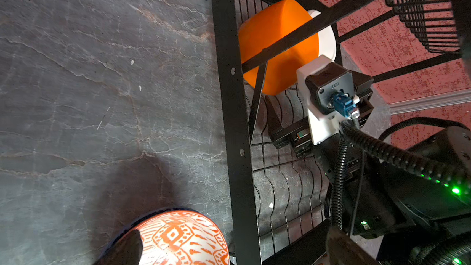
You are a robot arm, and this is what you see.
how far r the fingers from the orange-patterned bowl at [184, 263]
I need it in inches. Approximately 5.7 inches.
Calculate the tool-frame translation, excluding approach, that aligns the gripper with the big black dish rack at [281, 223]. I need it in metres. Shift 0.085 metres to the right and 0.191 metres down.
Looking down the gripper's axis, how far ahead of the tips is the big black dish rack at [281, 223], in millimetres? I'd say 161 millimetres.
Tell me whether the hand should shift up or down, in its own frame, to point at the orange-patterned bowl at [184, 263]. Move down.
